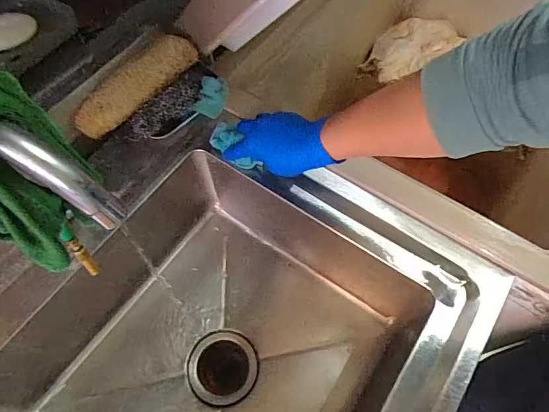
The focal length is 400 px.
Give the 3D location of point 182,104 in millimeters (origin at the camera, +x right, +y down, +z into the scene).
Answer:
(-118, -130, 520)

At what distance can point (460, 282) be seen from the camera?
1.722 feet

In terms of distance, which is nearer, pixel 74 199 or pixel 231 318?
pixel 74 199

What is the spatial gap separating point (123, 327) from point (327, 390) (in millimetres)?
354

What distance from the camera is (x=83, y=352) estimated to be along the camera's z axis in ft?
2.154

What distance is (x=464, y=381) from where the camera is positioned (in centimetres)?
46.9

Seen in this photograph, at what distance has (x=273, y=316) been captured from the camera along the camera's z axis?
70.4 centimetres

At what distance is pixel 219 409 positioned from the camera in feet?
2.087

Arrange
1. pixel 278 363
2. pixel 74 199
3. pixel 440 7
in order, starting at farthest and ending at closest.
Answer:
1. pixel 440 7
2. pixel 278 363
3. pixel 74 199

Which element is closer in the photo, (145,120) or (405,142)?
(405,142)

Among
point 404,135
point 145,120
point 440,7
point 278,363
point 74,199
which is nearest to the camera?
point 74,199

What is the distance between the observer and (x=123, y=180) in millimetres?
539

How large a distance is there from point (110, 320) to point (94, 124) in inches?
13.68

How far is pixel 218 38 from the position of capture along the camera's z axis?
0.544 m

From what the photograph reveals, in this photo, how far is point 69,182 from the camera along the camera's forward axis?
0.864 feet

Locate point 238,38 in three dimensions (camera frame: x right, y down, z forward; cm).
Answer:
(-5.0, -23.3, 56.3)

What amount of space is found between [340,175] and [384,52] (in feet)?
2.746

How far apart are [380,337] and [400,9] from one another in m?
1.048

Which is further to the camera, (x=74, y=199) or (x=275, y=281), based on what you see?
(x=275, y=281)

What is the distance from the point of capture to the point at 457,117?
0.382m

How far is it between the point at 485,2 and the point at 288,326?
1.157m

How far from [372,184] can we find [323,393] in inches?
13.56

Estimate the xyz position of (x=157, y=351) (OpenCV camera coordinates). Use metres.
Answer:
(-0.194, 0.240, 0.670)
